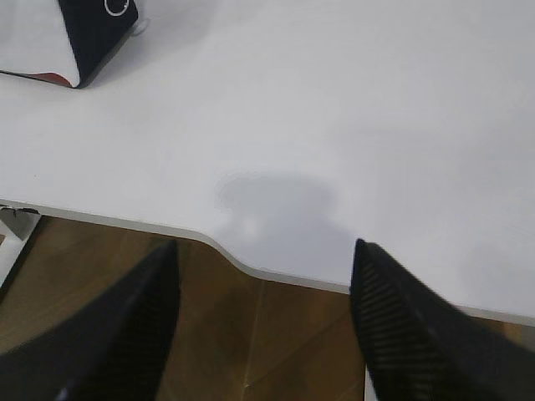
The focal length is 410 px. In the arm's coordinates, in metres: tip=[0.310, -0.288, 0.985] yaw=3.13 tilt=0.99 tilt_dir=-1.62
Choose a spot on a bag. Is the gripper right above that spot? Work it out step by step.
Bag: at (75, 33)
Going straight down, the gripper lands at: (244, 372)
Error right in the picture ≈ -0.166 m
Error up in the picture ≈ 0.296 m
Picture right, in the arm's axes = (cos(yaw), sin(yaw)) = (cos(3.13), sin(3.13)) = (-1.000, 0.012)
Picture up, in the arm's axes = (-sin(yaw), cos(yaw)) = (-0.012, -1.000)
Move = error right × picture right + error up × picture up = -0.166 × (-1.000, 0.012) + 0.296 × (-0.012, -1.000) = (0.162, -0.298) m
Target = tip + move = (0.310, -0.288) + (0.162, -0.298) = (0.472, -0.586) m
Length of the move = √(0.162² + (-0.298)²) = 0.339 m
Lined up (within 0.02 m)? 0.339 ≥ 0.02, so no
